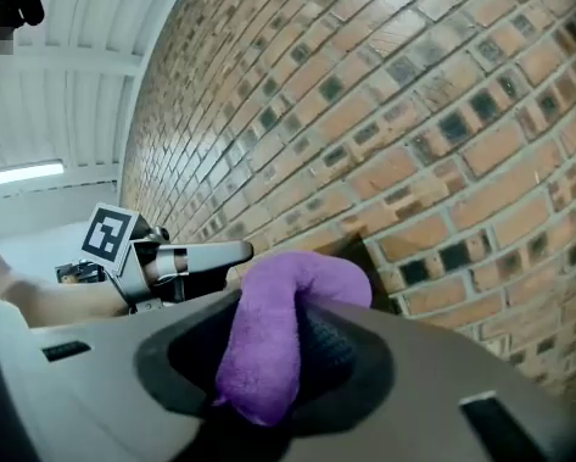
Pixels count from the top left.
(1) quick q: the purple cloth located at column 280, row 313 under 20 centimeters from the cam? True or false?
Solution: true
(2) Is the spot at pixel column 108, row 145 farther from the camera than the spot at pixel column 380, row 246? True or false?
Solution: true
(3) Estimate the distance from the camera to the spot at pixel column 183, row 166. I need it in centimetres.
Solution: 63.9 centimeters
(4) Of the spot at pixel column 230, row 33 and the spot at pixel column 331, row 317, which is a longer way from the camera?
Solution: the spot at pixel column 230, row 33
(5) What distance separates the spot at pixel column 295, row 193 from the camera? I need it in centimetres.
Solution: 39.4 centimeters
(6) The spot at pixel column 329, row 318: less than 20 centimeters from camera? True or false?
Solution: true
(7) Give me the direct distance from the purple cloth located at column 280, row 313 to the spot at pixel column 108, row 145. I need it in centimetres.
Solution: 271.8 centimeters
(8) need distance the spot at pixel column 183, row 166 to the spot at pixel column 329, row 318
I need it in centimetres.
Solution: 77.3 centimeters
